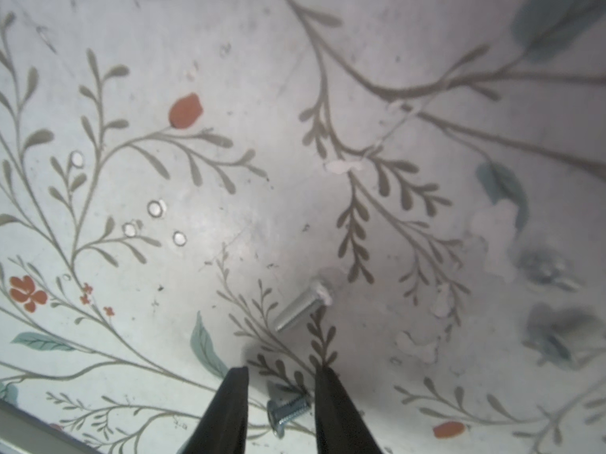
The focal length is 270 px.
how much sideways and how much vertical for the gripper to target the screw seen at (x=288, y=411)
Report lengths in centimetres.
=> 0.3 cm right; 1.4 cm down.
